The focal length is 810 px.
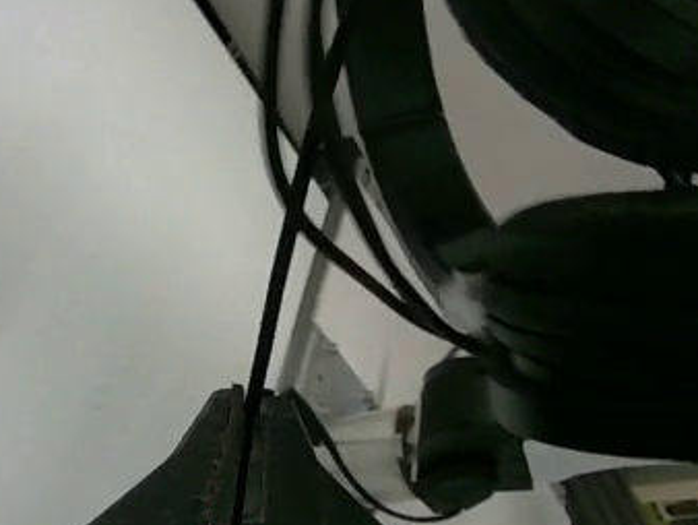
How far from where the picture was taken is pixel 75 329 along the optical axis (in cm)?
42.1

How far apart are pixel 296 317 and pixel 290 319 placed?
11mm

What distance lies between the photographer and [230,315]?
551 millimetres

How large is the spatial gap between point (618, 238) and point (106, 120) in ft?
1.350

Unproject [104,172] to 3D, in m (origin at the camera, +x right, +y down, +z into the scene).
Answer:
(-0.146, -0.053, 0.477)

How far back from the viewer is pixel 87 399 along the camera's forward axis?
415mm

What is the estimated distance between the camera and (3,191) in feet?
1.327

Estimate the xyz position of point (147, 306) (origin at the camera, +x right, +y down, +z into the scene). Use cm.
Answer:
(-12.1, 2.7, 47.8)

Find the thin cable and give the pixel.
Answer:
(283, 246)

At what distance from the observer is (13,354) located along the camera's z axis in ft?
1.250

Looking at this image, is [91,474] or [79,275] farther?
[79,275]

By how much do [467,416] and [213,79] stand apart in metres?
0.317

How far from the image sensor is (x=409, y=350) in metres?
0.796

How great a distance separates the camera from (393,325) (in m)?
0.776

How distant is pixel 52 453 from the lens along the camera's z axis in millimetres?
385

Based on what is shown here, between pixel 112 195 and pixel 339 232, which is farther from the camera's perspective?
pixel 339 232

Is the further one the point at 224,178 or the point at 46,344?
the point at 224,178

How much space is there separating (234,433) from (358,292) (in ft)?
1.998
